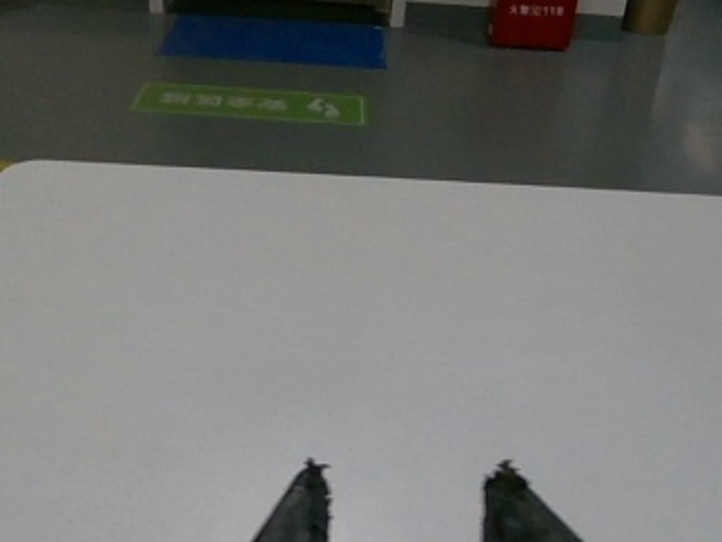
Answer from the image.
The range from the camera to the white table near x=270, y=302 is 548 millimetres.
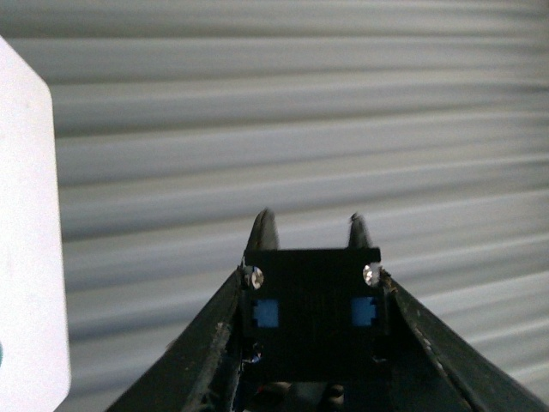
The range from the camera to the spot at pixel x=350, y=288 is 83 millimetres.
